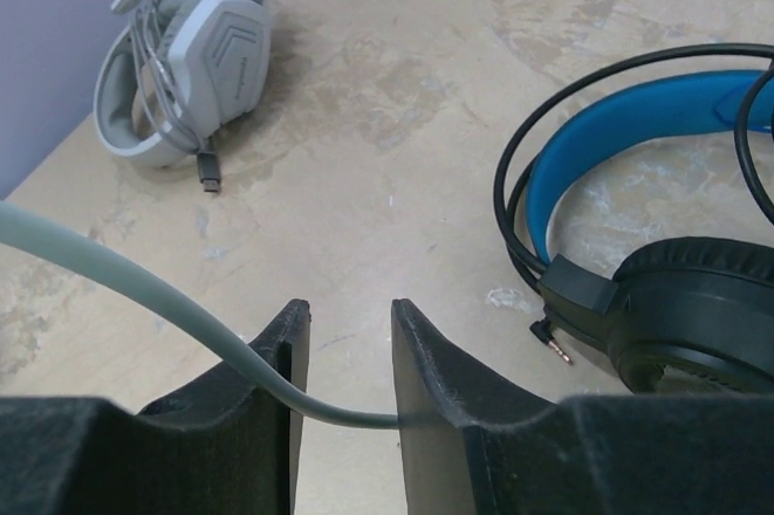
In the approach direction, what's the distance between the fingertips and the ear cup @ 747,260? Measure in inches.
1.3 inches

Right or left: which way to slide the gripper toward the blue headband @ 678,107?
right

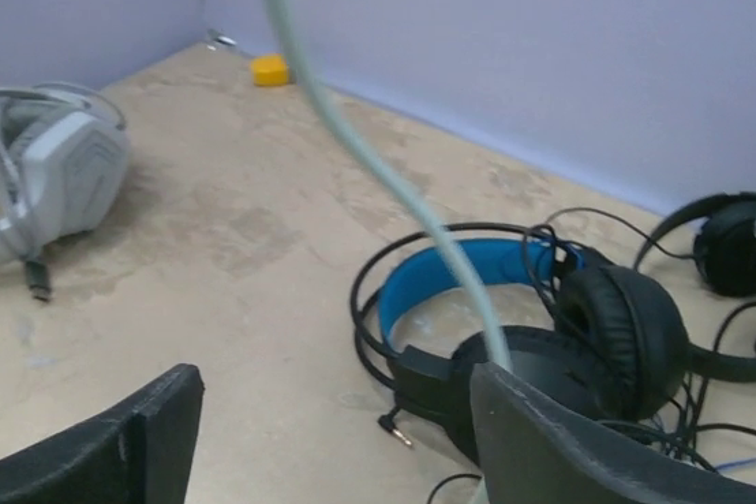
In the approach direction, what's the distance between the fingertips and the blue headband @ 420,277? Measure in inches.
9.0 inches

Right or left: which way to slide the gripper toward the ear cup @ 613,303?
right

